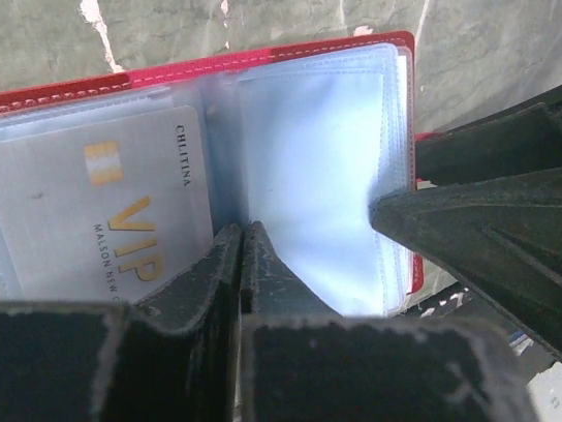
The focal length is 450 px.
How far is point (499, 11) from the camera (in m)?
0.182
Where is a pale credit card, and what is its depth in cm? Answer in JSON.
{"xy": [95, 184], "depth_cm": 11.7}
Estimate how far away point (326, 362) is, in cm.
3.2
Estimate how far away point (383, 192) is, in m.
0.157
